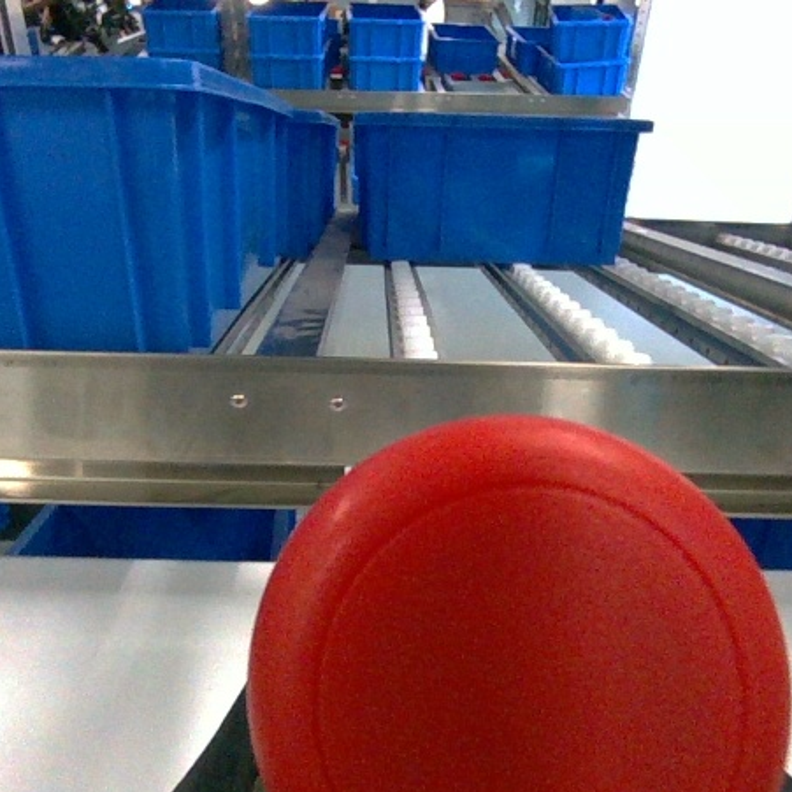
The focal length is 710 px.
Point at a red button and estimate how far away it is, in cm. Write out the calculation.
Pixel: (517, 634)
Edges: (253, 629), (780, 629)
Size in the image = 780 − 253 = 527 px
Real size ≈ 4.7 cm
Depth = focal length × real size ÷ size in the image = 710 × 4.7 ÷ 527 = 6.3 cm
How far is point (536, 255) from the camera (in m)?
0.896
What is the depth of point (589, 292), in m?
0.841
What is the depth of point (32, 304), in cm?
39.6
